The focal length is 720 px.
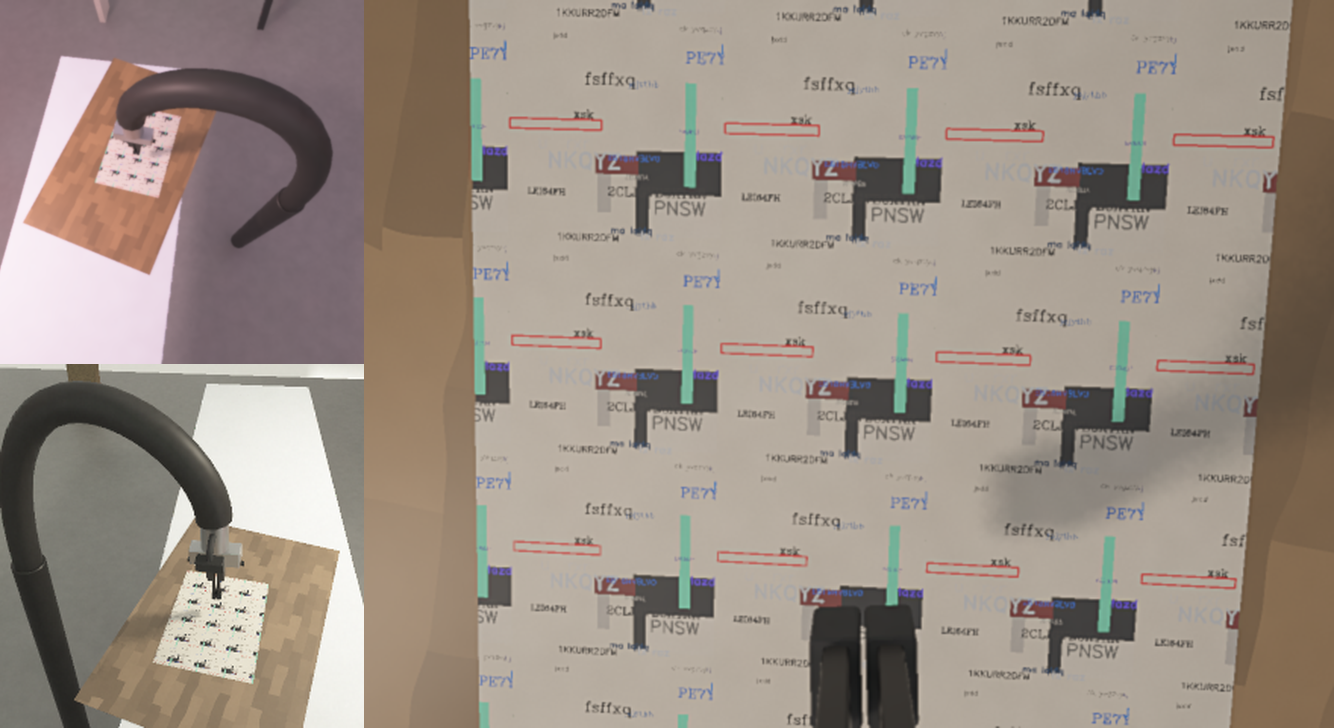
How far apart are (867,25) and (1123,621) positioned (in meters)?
0.171

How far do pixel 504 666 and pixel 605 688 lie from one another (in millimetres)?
30

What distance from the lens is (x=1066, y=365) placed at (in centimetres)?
18.9

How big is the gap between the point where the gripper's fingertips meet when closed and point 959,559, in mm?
48

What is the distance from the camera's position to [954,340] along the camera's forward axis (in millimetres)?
190

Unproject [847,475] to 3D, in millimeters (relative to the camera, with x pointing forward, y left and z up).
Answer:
(196, 1, -30)

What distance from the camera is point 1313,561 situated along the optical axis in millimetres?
189

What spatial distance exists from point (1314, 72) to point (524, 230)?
0.683ft

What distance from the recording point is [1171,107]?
18.1cm

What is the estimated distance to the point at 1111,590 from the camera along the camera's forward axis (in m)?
0.194

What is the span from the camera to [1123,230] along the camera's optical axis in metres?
0.185

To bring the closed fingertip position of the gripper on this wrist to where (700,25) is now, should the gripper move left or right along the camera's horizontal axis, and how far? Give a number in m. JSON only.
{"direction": "left", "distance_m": 0.042}

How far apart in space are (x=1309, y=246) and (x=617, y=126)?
18.2 cm

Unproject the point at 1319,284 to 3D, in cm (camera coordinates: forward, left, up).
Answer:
(18.3, -12.1, 2.0)

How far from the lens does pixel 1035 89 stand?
0.601 ft

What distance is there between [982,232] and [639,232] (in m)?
0.091

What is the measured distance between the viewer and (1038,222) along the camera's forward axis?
0.186 m

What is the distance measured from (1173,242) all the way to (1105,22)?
5.9 cm

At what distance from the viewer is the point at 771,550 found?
19.9 cm

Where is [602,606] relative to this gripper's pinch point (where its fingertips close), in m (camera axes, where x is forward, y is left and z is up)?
(0.048, 0.072, -0.007)

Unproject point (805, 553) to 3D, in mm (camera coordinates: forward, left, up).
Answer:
(198, 12, -52)
